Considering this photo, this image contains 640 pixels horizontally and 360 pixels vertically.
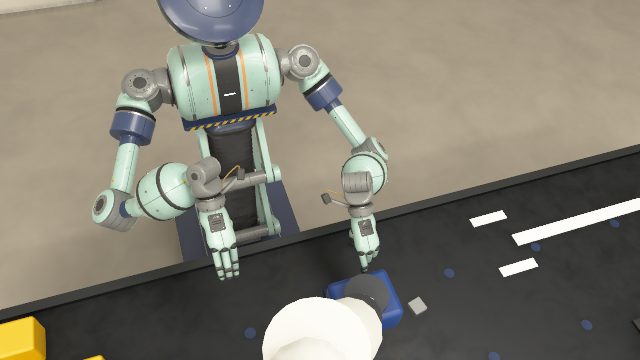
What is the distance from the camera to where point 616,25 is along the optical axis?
144.98 inches

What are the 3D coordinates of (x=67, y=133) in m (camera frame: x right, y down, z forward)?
(-1.350, -0.249, 2.791)

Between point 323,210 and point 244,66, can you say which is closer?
point 244,66

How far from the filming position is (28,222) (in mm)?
2450

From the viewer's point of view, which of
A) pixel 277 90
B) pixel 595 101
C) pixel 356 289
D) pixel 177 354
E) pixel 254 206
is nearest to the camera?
pixel 356 289

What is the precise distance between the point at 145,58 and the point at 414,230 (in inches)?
88.92

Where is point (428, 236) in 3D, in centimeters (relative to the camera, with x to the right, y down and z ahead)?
(33.5, 17.5, 161.2)

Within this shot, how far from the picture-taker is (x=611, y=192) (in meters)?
1.760

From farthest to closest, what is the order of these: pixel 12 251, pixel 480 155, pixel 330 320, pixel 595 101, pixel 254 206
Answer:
1. pixel 595 101
2. pixel 480 155
3. pixel 12 251
4. pixel 254 206
5. pixel 330 320

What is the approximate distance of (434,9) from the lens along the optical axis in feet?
12.044

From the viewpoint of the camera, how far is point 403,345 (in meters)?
1.400

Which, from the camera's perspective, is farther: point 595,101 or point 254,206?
point 595,101

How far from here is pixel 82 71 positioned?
3086 mm

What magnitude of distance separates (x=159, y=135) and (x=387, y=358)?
6.298ft

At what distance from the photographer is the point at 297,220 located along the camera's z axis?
2.544m

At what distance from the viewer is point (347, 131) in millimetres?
1570

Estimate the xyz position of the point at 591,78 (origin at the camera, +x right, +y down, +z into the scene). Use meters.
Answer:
(1.726, -0.645, 3.318)

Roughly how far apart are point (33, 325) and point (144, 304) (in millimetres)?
267

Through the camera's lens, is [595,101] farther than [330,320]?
Yes

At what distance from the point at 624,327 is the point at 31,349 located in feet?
5.131

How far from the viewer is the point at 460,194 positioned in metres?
1.699

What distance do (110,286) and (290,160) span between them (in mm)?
1452

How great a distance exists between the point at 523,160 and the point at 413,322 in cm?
173.6
